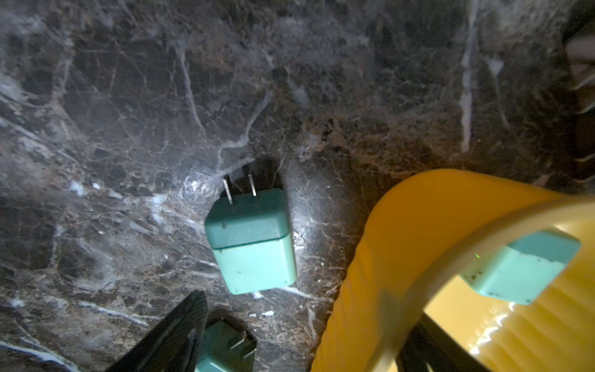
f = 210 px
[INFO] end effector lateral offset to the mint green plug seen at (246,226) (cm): left 2.2
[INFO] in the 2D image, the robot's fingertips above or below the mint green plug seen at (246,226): below
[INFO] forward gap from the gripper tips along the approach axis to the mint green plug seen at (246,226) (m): 0.015
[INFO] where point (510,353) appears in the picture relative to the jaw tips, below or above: below
